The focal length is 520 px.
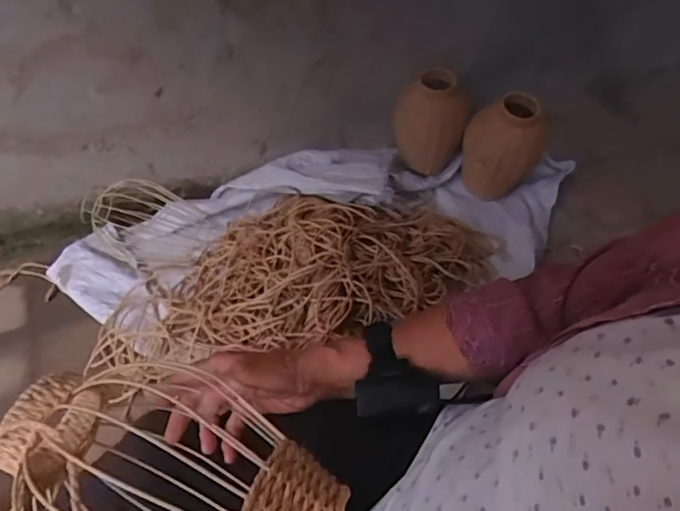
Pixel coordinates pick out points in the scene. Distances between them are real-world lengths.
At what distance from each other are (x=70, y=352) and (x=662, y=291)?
43.38 inches

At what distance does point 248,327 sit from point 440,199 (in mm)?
608

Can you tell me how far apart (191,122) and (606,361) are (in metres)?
1.074

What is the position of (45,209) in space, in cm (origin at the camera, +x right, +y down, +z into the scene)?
(-66.6, -10.4, 117.1)

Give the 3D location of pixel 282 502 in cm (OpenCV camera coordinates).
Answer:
(-3.8, 16.4, 34.4)

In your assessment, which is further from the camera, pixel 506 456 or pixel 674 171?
pixel 674 171

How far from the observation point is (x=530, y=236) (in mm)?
1252

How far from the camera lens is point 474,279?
3.780 ft

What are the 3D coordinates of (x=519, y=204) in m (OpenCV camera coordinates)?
(0.461, -0.130, 1.331)

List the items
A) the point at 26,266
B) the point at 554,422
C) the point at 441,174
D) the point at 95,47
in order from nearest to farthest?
the point at 554,422 < the point at 95,47 < the point at 26,266 < the point at 441,174

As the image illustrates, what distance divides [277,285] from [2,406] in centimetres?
59.7

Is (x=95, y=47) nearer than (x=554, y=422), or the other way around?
(x=554, y=422)

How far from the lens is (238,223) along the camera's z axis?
1240mm

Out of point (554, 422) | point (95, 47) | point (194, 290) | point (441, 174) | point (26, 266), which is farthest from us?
point (441, 174)

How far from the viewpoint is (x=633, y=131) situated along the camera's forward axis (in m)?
1.462

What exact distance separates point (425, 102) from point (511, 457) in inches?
39.16

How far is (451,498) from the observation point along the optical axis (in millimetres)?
323

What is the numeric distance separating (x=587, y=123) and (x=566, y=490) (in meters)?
1.438

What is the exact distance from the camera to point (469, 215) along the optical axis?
1.298m

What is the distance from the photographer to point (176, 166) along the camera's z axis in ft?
4.082

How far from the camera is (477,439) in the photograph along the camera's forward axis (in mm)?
357

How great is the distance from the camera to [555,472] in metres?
0.269

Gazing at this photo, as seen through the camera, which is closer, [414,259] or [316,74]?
[414,259]
